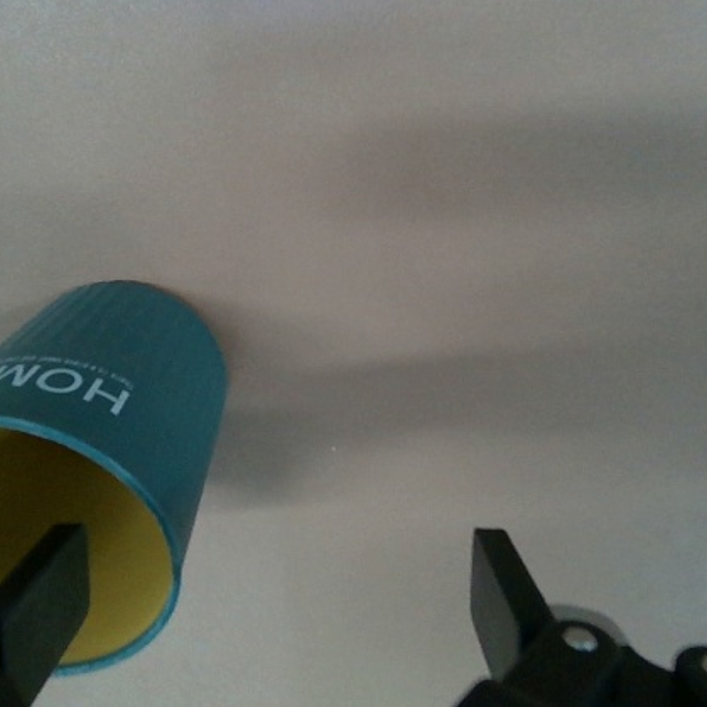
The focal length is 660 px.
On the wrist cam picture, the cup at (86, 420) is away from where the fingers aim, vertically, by 3.3 cm up.
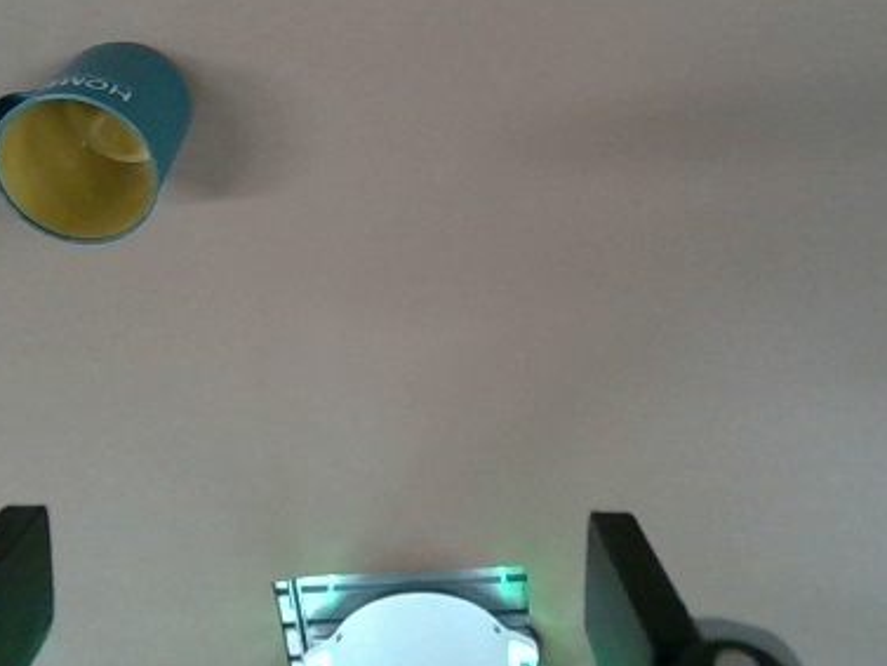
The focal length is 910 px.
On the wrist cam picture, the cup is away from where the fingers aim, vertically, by 4.5 cm up.
